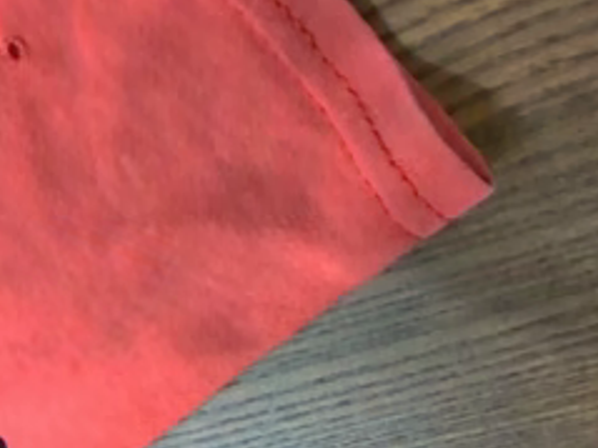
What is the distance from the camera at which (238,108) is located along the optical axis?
0.14 metres

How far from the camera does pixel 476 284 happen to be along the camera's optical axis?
13.3 centimetres

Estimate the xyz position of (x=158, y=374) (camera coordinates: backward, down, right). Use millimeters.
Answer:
(-157, 28, -26)

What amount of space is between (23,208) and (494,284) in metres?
0.09

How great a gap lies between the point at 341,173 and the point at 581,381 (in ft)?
0.17

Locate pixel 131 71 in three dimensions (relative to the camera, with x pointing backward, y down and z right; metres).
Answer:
(-0.141, -0.027, -0.029)

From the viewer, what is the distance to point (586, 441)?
0.14 metres

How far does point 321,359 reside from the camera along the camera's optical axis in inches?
5.74

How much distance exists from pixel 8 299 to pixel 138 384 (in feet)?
0.10

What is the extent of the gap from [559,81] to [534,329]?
4.1 cm

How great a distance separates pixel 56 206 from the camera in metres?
0.15

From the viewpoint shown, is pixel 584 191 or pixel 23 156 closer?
pixel 584 191

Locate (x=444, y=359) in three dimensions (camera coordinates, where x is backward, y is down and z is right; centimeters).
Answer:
(-13.9, 2.3, 2.5)

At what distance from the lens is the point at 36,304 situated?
0.16 m

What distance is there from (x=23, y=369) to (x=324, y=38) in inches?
3.60

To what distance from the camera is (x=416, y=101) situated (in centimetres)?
12.7

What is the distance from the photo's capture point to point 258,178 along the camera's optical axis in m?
0.14

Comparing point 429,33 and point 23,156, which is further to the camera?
point 23,156

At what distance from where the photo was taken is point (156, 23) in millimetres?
137

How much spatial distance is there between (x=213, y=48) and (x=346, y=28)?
2.3 cm
